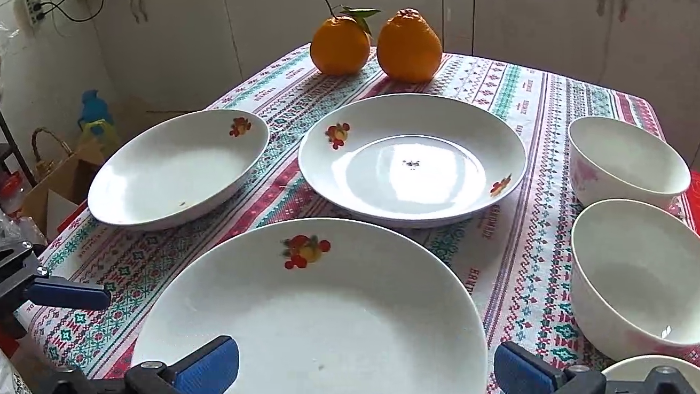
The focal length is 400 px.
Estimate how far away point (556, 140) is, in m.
0.362
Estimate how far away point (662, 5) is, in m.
0.664
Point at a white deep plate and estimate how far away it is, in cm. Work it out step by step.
Pixel: (400, 159)
Edge pixels: (298, 160), (526, 160)
Size in pixels = 526 - 298 = 228 px
Real size ~ 17.7 cm
Distance = focal length * real size / size in pixels = 400 * 17.7 / 228 = 31.1 cm
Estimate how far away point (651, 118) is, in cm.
39.8
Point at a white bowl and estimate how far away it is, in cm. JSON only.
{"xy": [616, 159], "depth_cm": 29.4}
